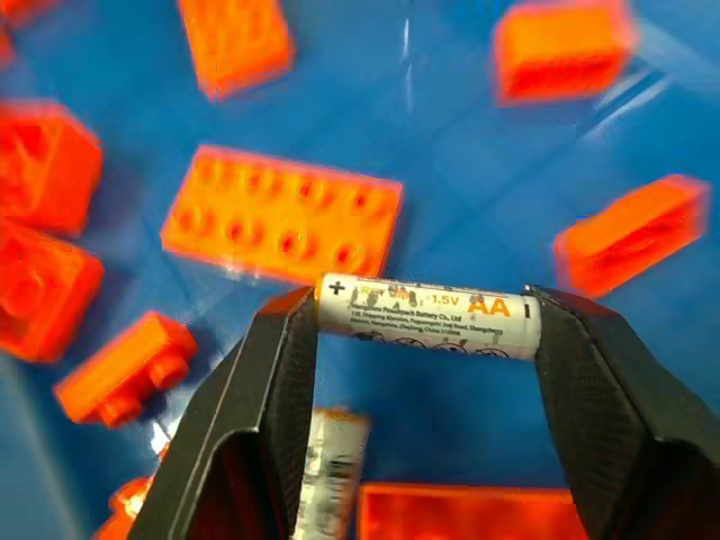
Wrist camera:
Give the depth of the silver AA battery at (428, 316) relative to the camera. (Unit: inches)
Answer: Looks like 3.8 in.
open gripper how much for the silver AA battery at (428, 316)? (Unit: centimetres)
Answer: That'd be about 1.4 cm.
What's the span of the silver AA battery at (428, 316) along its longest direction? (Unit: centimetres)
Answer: It comes to about 4.8 cm.
